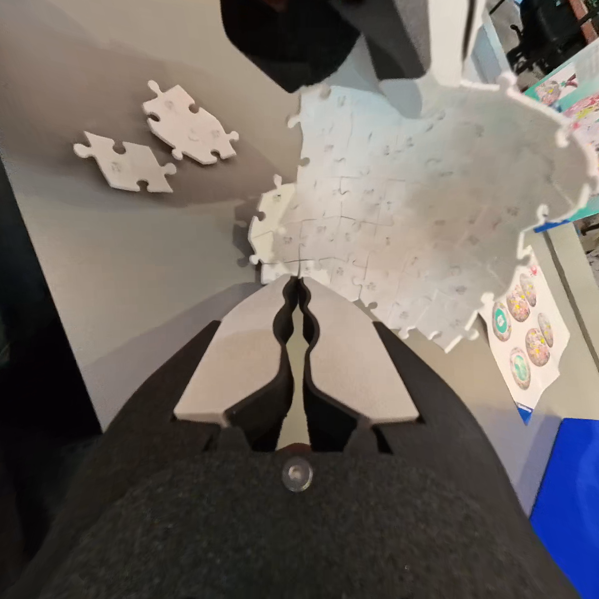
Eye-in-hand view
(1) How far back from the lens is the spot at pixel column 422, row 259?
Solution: 15.0 cm
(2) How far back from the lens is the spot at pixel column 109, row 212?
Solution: 12.2 cm
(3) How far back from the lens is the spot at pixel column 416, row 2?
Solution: 5.1 cm
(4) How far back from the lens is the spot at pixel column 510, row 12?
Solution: 282.2 cm
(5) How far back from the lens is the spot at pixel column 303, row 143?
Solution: 12.7 cm
